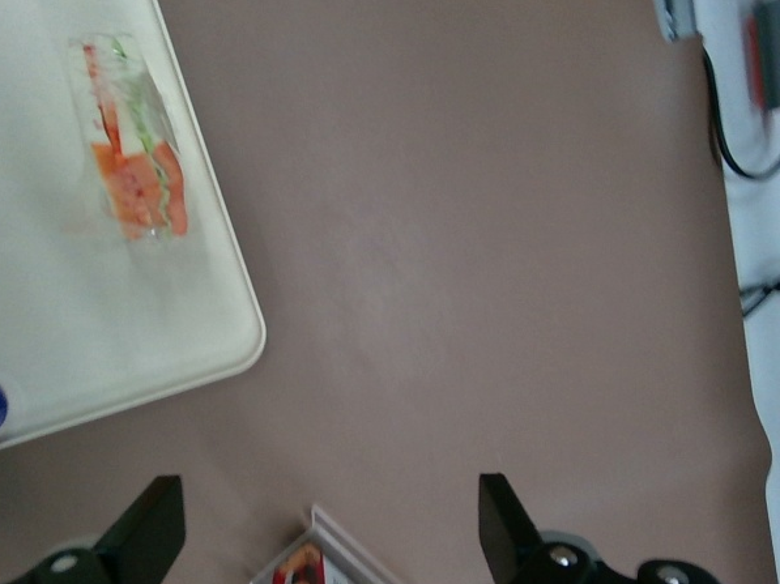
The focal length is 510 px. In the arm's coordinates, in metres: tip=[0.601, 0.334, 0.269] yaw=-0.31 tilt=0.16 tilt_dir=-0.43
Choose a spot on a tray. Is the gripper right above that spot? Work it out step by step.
Tray: pixel (93, 324)
Going straight down, the gripper lands at: (306, 323)
Gap right in the image ≈ -0.166 m
Gap up in the image ≈ 0.008 m
Image right, in the arm's axes = (cos(yaw), sin(yaw)) = (cos(-0.31), sin(-0.31)) = (0.952, -0.305)
Image up, in the arm's axes = (-sin(yaw), cos(yaw)) = (0.305, 0.952)
Move = gap right × image right + gap up × image up = -0.166 × (0.952, -0.305) + 0.008 × (0.305, 0.952) = (-0.156, 0.058) m
Goal = tip + move = (0.601, 0.334) + (-0.156, 0.058) = (0.445, 0.392) m
Length of the move = √((-0.156)² + 0.058²) = 0.166 m
Lined up (within 0.02 m)? 0.166 ≥ 0.02, so no
